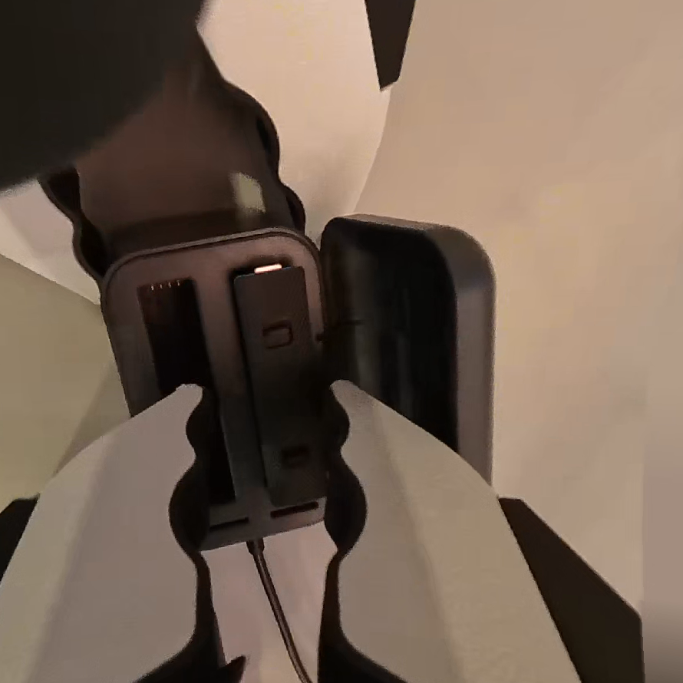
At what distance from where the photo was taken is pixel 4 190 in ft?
0.132

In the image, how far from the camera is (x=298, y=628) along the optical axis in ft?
0.743

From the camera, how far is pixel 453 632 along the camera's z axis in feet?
0.233

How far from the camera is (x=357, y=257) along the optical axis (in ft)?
0.445

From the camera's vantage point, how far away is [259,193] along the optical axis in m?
0.175

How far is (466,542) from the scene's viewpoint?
0.086m

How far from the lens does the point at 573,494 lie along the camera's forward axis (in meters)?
0.230

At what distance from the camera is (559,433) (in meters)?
0.220

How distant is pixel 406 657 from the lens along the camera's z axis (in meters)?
0.067
